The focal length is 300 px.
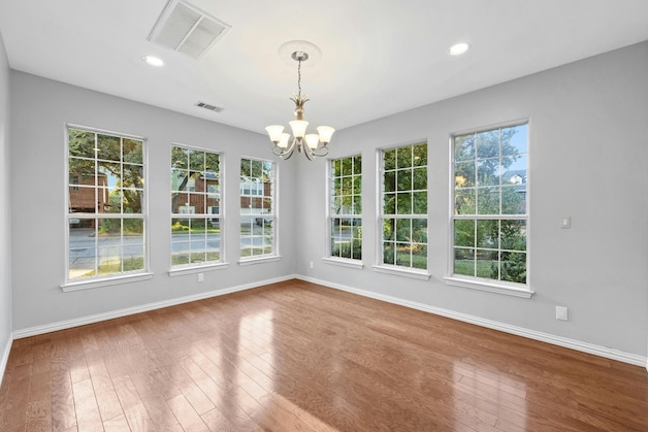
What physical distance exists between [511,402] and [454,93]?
320 centimetres

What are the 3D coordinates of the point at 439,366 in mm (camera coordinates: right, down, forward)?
(991, 1297, 2550)

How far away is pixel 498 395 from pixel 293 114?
393 cm

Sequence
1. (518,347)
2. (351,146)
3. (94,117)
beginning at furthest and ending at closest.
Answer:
(351,146) → (94,117) → (518,347)

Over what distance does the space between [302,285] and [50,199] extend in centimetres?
367

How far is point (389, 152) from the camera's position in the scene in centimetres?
455

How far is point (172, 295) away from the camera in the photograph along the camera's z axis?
4.24 m

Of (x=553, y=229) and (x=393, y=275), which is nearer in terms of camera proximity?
(x=553, y=229)

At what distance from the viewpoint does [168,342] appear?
2.99 meters

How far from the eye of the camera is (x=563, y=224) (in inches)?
116

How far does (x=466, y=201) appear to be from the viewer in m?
3.72

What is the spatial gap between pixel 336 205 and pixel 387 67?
269cm

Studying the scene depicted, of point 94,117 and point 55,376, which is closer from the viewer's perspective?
point 55,376

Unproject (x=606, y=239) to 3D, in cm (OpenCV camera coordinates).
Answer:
(261, 22, 274)

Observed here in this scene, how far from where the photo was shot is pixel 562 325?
9.69 feet

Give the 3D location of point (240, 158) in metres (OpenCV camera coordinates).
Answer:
(-1.42, -0.99, 5.03)

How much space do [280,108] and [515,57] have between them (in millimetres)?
2743

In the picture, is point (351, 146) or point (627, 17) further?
point (351, 146)

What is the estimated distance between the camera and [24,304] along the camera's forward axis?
3.11 meters

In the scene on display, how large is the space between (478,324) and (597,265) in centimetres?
132

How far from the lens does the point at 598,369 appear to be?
2501 millimetres

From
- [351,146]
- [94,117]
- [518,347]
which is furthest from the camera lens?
[351,146]

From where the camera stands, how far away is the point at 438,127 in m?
3.88
